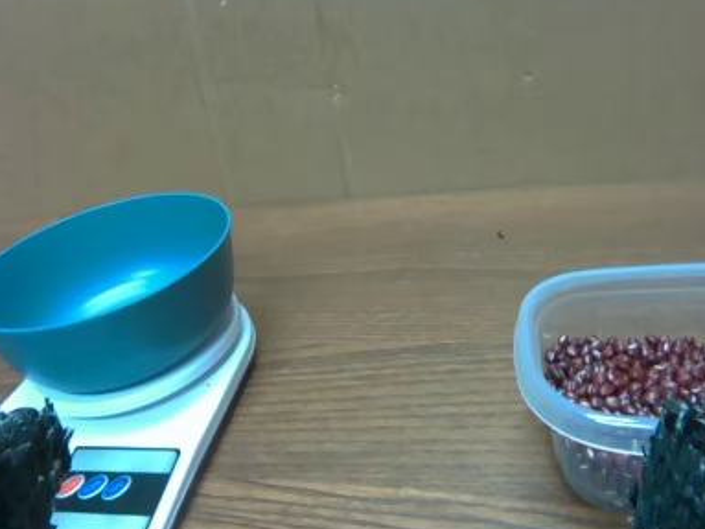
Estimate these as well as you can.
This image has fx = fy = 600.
Operator: Are my jaws positioned on the left of the blue bowl near column 78, row 297?
(1) No
(2) Yes
Robot: (1)
Operator: Left or right: which lateral move takes the gripper toward the white scale near column 142, row 426?
(1) right
(2) left
Robot: (2)
Operator: In the direction the gripper is pointing, would moving 170 mm take the fingertips beyond the blue bowl near column 78, row 297?
(1) Yes
(2) No
Robot: (2)
Operator: can you tell me if the white scale near column 142, row 426 is down or up from the blue bowl near column 78, row 297 in the picture?
(1) up
(2) down
Robot: (2)
